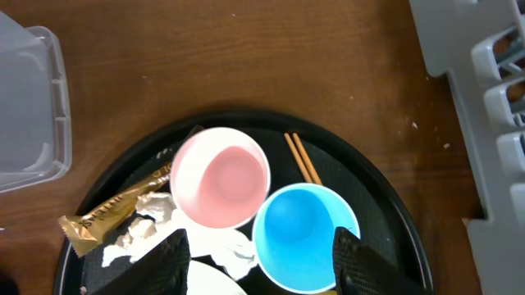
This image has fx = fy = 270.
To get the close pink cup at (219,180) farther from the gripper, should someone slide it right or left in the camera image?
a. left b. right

a. left

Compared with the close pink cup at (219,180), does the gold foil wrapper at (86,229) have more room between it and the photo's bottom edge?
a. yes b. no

b. no

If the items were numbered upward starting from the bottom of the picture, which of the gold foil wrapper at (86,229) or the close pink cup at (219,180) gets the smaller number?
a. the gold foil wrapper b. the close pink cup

a. the gold foil wrapper

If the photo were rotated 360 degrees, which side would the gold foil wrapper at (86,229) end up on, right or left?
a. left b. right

a. left

